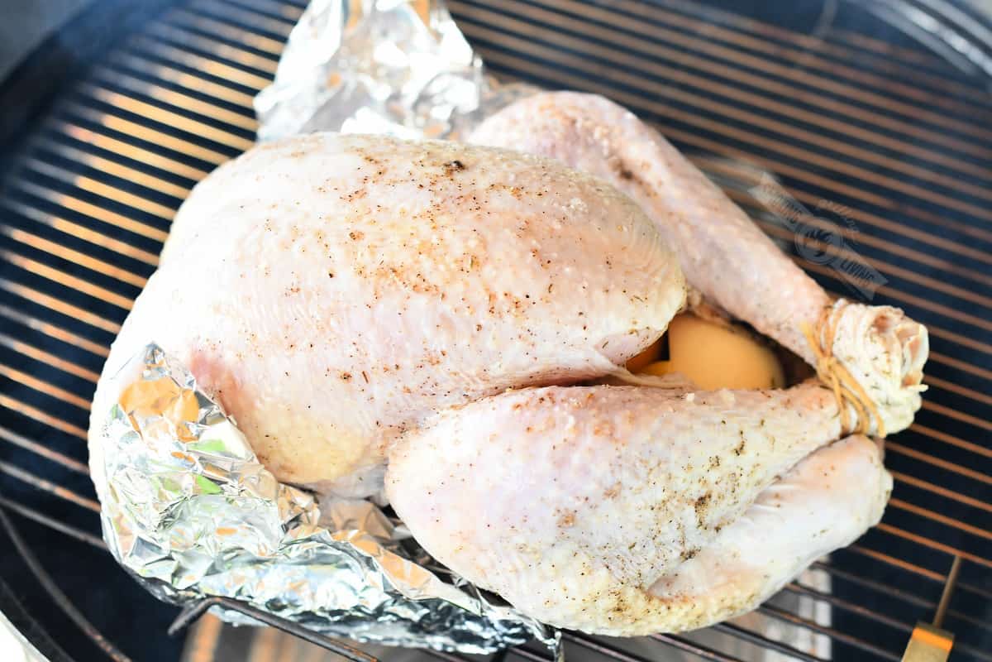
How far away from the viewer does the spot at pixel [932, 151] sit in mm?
919 mm

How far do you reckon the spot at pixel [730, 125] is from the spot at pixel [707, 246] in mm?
236 mm

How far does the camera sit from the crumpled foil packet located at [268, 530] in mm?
677 mm

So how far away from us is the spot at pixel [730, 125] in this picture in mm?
943 mm

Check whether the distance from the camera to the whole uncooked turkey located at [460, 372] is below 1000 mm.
yes

